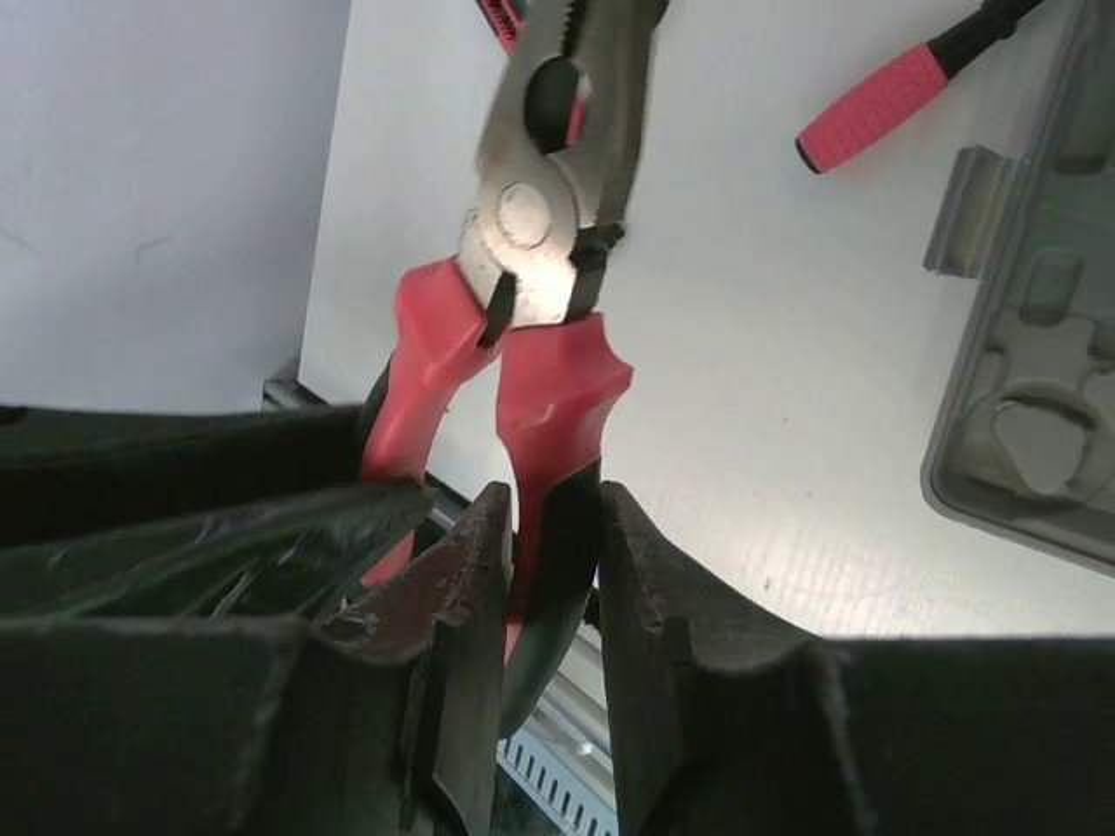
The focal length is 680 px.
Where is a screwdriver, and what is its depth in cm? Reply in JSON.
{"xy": [899, 87], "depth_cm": 25.2}
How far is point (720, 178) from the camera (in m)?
0.326
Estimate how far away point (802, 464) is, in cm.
30.0
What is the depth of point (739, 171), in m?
0.318
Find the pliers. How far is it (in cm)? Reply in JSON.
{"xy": [516, 291], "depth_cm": 11.2}
